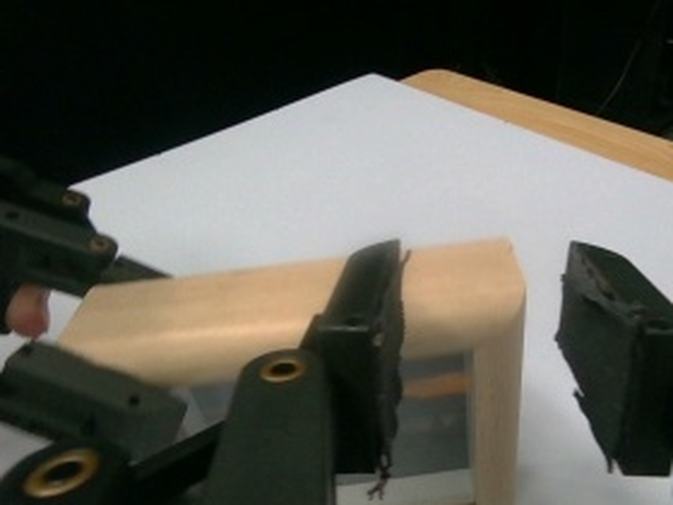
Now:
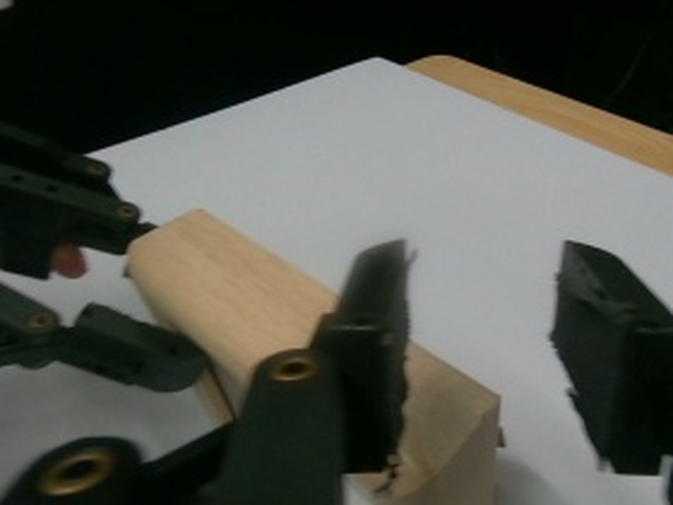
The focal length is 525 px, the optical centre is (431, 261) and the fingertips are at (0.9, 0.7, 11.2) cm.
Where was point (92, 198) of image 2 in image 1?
[61, 228]
